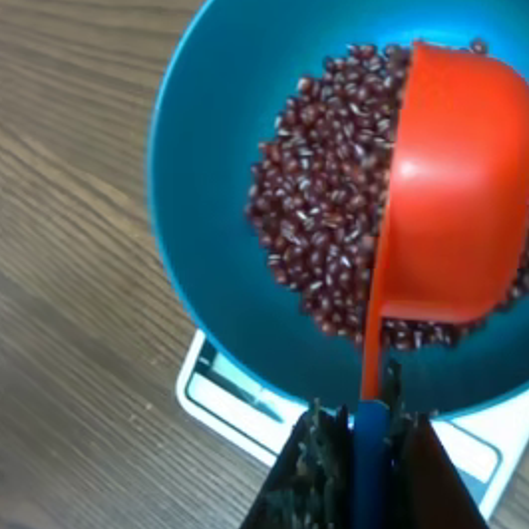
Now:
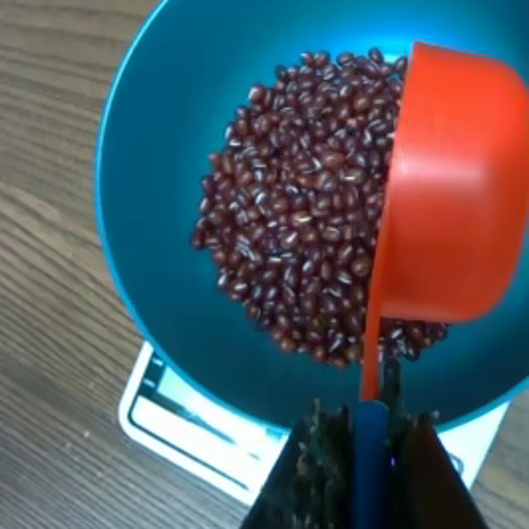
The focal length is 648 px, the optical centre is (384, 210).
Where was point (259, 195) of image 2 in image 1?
[303, 183]
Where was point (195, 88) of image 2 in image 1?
[245, 79]
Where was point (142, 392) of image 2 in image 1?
[197, 369]
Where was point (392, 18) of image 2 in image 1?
[436, 9]
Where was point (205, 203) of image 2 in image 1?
[254, 190]
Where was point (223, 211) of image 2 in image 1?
[270, 197]
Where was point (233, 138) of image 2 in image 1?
[282, 127]
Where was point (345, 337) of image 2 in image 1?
hidden
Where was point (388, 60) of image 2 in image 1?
hidden
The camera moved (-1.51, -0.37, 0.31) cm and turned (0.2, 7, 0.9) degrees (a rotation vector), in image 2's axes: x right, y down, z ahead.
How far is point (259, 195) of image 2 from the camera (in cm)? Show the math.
Same point in image 1: (303, 183)
Lens distortion: small
Without the rotation = (303, 183) rotated by (-0.2, -7, -0.9) degrees = (221, 187)
Shift in x = 221 - 259 = -38 px
Pixels from centre = 221 - 384 = -163 px
Depth = (focal length * move right - pixels from centre * move ahead) / shift = (648 * (-1.51) - (-163) * 0.31) / (-38) = (-978.48 - (-50.53)) / (-38) = -927.95 / (-38) = 24.4 cm
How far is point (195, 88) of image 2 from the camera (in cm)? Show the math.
Same point in image 1: (245, 79)
Lens distortion: small
Without the rotation = (245, 79) rotated by (-0.2, -7, -0.9) degrees = (158, 80)
Shift in x = 158 - 195 = -37 px
Pixels from centre = 158 - 384 = -226 px
Depth = (focal length * move right - pixels from centre * move ahead) / shift = (648 * (-1.51) - (-226) * 0.31) / (-37) = (-978.48 - (-70.06)) / (-37) = -908.42 / (-37) = 24.6 cm
